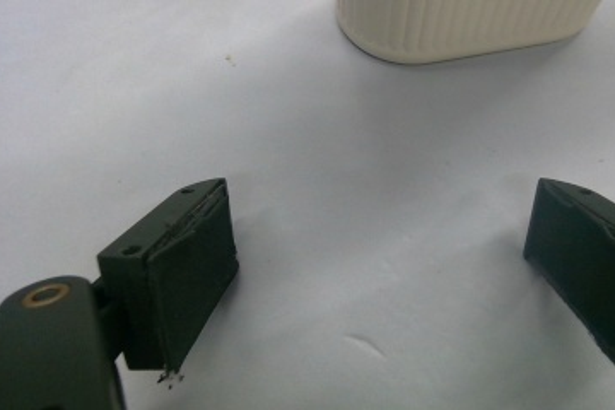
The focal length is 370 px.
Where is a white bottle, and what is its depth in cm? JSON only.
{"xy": [414, 31], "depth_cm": 11.7}
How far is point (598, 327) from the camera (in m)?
0.07
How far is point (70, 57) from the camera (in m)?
0.13
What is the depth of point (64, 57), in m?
0.13
